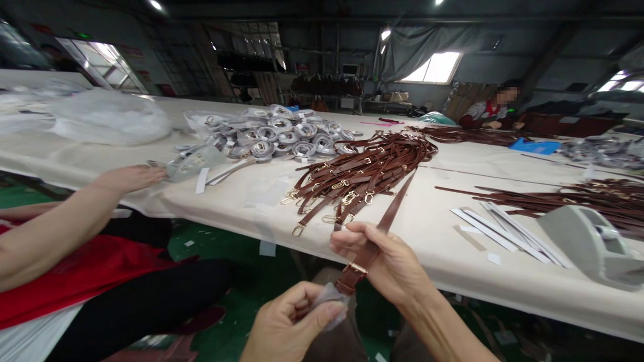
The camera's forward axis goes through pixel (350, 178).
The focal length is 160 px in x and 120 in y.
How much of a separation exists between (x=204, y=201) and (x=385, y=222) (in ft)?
1.840

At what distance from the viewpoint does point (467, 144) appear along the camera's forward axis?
107.5cm

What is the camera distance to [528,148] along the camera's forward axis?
40.20 inches

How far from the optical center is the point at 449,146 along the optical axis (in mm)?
1013

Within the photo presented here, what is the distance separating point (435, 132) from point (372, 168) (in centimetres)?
104.6

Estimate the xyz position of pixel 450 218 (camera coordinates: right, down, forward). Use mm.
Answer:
(295, 156, 477)

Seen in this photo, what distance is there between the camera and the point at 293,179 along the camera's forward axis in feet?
1.937

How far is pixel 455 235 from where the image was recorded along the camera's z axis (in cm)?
42.5

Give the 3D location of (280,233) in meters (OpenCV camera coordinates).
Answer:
(-0.194, 0.206, 0.453)

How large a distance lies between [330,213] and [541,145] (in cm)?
140.8

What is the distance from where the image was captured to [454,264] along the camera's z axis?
0.366 meters

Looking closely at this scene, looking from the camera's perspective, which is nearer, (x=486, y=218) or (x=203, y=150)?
(x=486, y=218)

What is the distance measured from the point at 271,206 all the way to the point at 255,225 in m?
0.080

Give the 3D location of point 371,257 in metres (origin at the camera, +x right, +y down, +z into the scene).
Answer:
(0.029, 0.145, 0.222)

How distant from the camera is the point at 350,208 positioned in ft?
1.551

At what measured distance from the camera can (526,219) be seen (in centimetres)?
48.6

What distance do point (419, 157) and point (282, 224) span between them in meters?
0.690

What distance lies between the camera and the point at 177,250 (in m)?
1.012

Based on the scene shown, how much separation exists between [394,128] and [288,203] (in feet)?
4.360
